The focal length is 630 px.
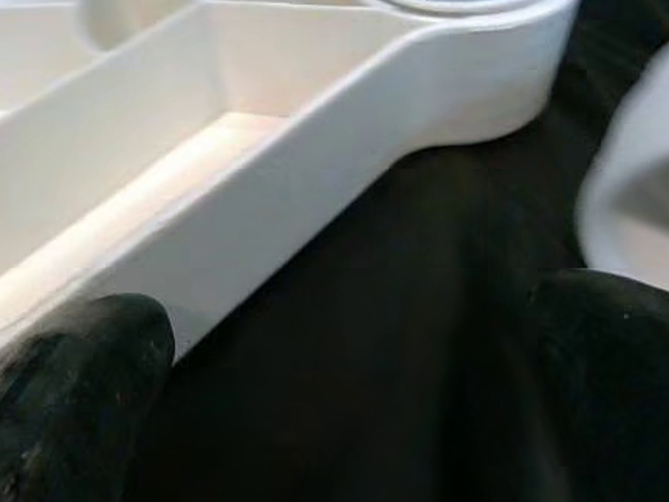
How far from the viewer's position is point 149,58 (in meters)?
0.156

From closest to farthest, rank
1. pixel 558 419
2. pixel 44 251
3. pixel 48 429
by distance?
pixel 48 429
pixel 558 419
pixel 44 251

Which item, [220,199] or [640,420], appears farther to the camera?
[220,199]

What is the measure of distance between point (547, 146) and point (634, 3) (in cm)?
8.2

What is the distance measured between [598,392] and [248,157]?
0.067 meters

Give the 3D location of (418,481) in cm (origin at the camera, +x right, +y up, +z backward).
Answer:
(1.4, -3.8, -10.6)

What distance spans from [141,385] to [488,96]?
0.111 metres

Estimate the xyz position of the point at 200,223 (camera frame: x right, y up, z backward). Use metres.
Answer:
(-0.024, 0.005, -0.109)

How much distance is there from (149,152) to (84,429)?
0.366 ft

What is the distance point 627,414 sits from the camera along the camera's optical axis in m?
0.077

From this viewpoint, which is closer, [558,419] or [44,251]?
[558,419]

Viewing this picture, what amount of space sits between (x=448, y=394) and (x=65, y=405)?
7.1 cm

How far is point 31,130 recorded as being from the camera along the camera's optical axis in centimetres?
13.7

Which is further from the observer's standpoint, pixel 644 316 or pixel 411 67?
pixel 411 67

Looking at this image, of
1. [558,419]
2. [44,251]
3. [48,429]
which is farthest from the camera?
[44,251]

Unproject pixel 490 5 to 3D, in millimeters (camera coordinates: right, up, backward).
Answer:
(34, 54, -139)

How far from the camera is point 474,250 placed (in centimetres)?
14.2

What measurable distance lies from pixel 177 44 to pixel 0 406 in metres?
0.121

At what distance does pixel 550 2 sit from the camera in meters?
0.147

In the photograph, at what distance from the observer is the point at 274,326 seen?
128 millimetres

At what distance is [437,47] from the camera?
0.466 feet

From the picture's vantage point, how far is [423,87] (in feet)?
0.490

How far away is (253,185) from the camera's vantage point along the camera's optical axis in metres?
0.116
